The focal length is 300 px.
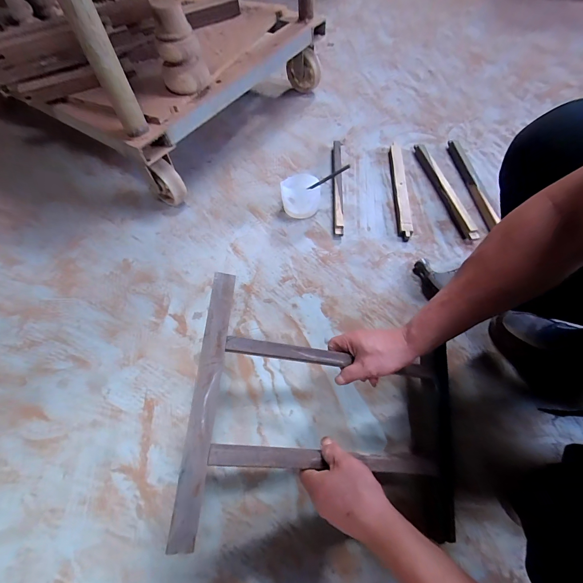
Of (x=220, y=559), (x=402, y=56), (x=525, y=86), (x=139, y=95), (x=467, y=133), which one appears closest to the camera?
(x=220, y=559)

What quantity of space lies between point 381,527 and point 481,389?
1.234ft

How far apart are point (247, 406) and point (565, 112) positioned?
63.0 centimetres

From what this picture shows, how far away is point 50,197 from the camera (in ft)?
2.803

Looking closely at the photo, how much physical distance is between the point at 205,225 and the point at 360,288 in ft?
1.397

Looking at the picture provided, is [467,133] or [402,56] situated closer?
[467,133]

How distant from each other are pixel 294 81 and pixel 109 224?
80.9cm

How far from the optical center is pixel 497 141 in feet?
2.940

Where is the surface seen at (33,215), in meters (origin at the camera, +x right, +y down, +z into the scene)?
(-0.710, -0.210, 0.825)

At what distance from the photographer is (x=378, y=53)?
1244mm

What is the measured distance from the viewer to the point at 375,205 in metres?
0.790

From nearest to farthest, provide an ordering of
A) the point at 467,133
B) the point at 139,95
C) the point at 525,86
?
the point at 139,95 → the point at 467,133 → the point at 525,86

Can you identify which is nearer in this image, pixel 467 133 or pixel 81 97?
pixel 81 97

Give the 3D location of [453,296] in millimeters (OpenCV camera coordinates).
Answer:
(198, 6, 366)

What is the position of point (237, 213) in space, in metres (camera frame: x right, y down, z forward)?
(-0.145, -0.209, 0.798)

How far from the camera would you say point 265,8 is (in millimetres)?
945

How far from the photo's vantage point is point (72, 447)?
1.729ft

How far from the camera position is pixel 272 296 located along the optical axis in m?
0.665

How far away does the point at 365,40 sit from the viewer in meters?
1.303

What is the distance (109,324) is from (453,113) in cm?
119.4

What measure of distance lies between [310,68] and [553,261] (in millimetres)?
1029

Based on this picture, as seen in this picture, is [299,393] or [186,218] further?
[186,218]

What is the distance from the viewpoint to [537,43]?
122.5cm
